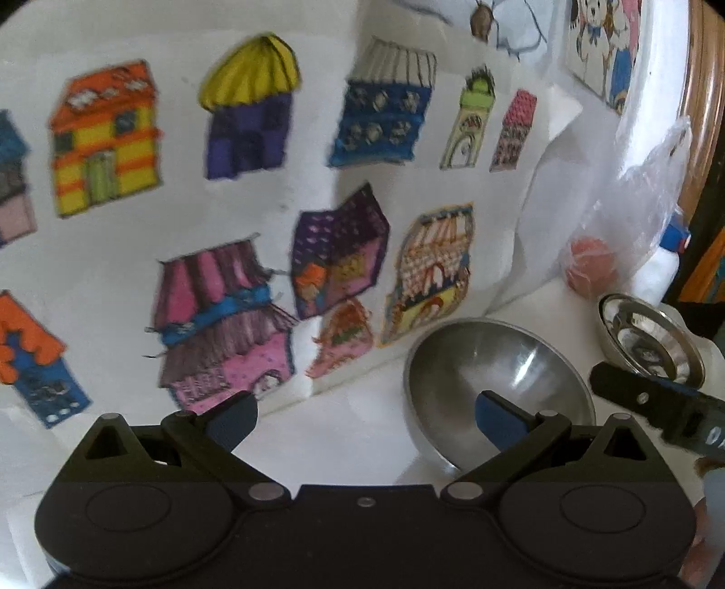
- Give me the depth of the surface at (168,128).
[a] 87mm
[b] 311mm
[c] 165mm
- [a] 87mm
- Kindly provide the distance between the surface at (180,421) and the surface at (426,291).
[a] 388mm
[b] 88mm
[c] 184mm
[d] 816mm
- [c] 184mm
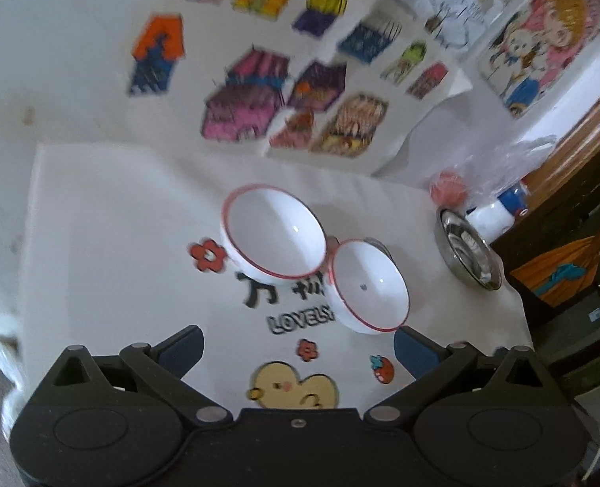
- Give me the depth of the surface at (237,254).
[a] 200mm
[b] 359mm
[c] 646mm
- [a] 200mm
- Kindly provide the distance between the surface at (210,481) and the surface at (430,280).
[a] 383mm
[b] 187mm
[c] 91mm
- [a] 383mm
